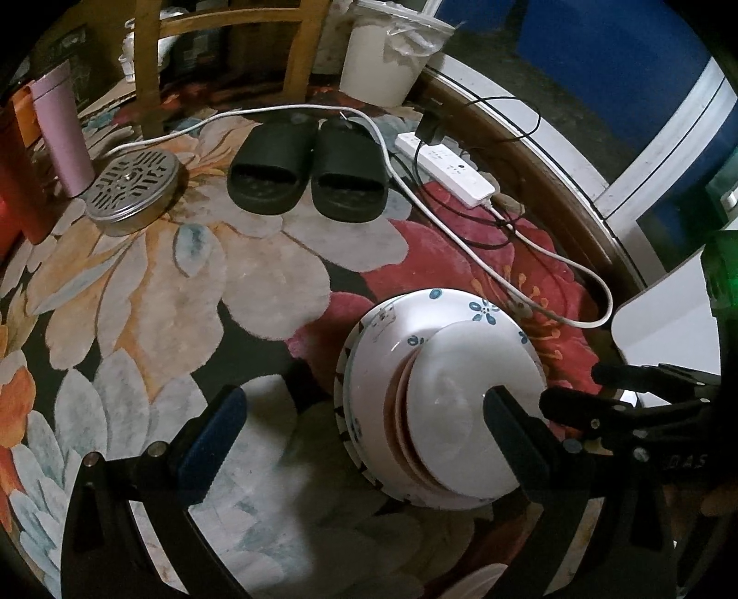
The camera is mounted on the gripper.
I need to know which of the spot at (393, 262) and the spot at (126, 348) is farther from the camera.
The spot at (393, 262).

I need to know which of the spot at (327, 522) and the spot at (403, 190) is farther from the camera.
The spot at (403, 190).

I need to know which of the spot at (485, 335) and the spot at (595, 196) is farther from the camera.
The spot at (595, 196).

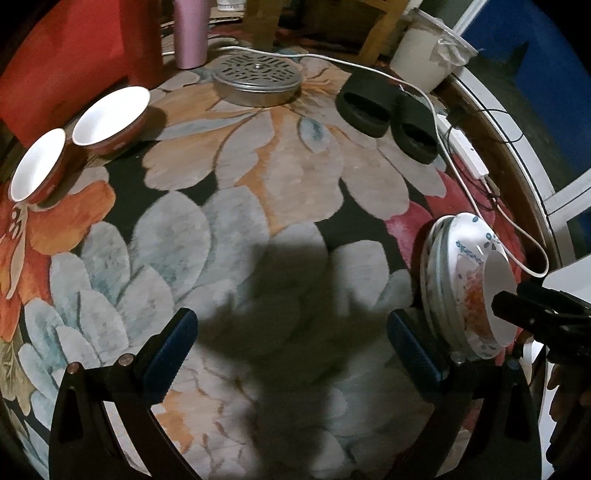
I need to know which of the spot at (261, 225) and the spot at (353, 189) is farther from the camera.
The spot at (353, 189).

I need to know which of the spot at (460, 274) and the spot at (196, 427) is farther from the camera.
The spot at (460, 274).

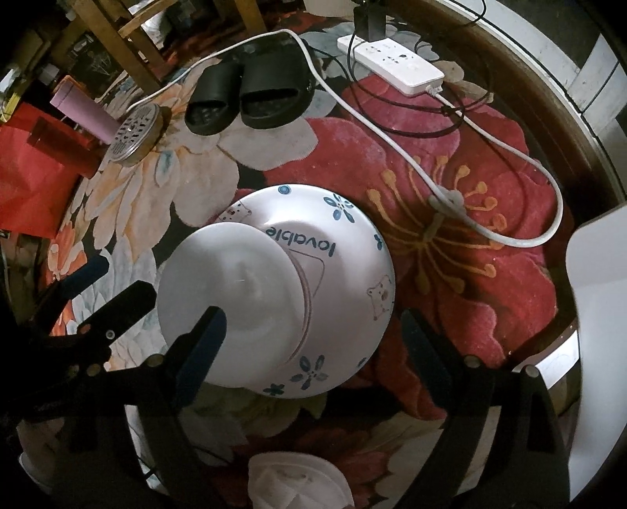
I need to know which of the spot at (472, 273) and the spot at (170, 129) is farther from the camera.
The spot at (170, 129).

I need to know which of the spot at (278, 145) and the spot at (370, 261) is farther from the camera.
The spot at (278, 145).

